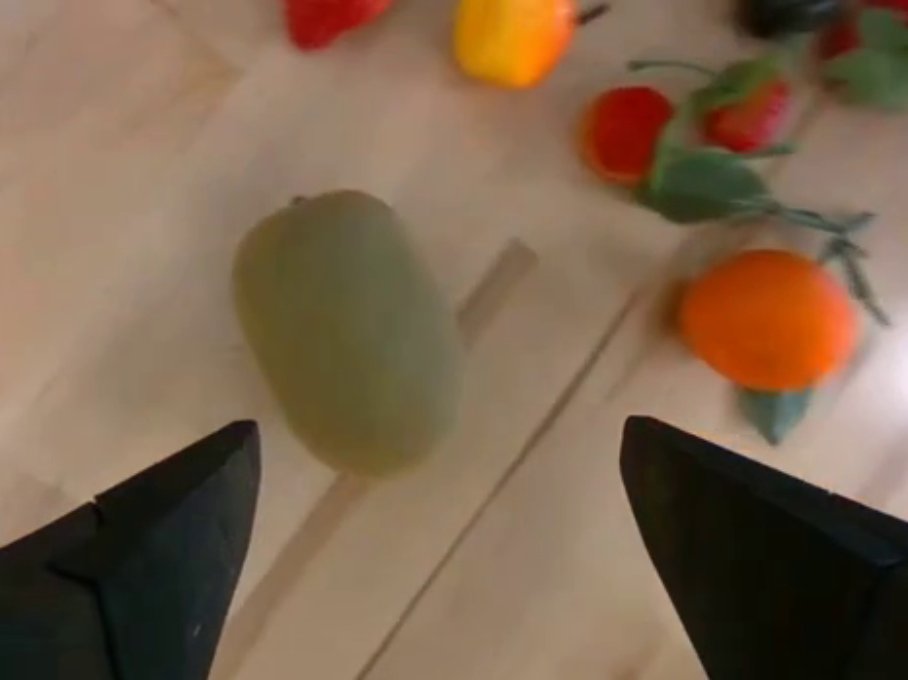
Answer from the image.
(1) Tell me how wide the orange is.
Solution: Roughly 4.4 cm.
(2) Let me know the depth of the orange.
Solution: Close to 17.0 cm.
